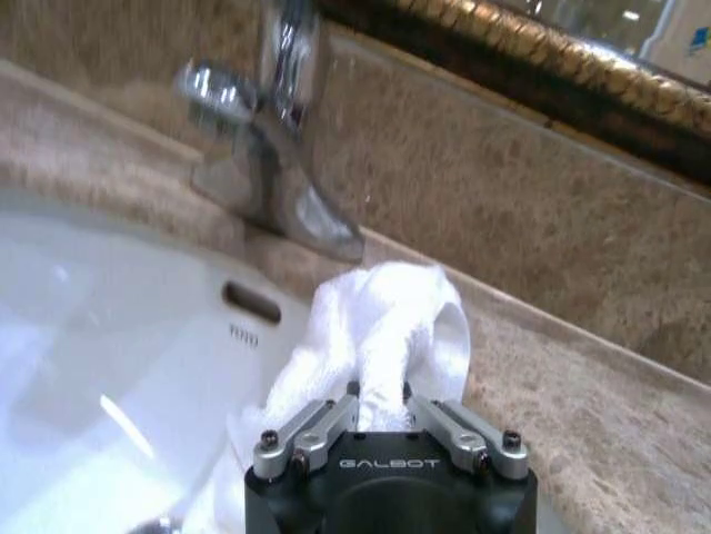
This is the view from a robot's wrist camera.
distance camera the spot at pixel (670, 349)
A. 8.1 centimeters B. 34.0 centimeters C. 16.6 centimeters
B.
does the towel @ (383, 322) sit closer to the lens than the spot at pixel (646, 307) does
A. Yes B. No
A.
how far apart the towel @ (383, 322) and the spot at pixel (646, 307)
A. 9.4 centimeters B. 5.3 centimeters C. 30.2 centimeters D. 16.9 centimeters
C.
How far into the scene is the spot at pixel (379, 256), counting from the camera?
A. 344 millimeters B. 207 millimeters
A.
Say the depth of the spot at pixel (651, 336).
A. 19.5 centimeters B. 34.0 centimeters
B.
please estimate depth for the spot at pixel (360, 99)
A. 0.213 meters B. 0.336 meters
B.
